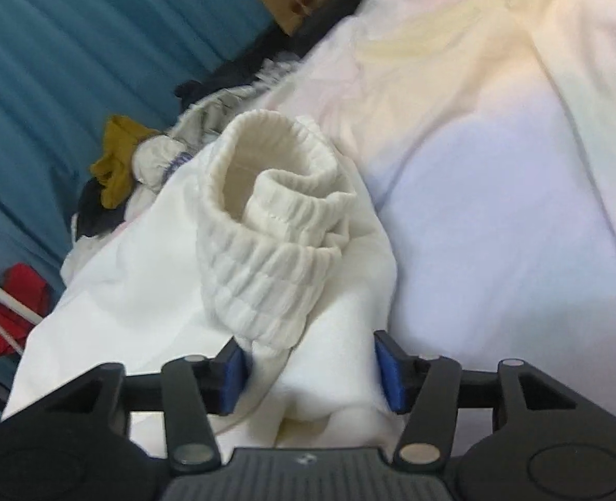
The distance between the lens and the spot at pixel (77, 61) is one hundred sixteen centimetres.
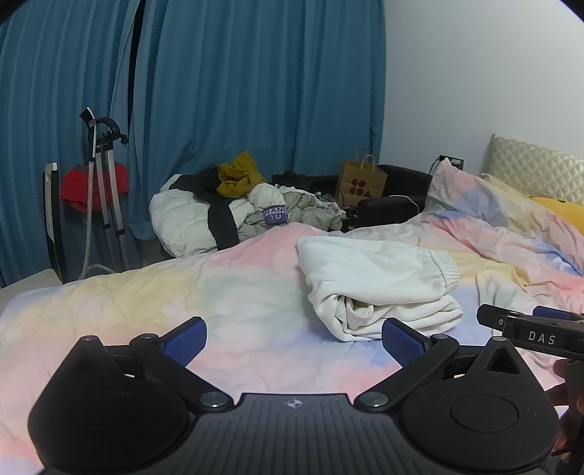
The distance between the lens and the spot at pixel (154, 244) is one hundred forty-six centimetres.
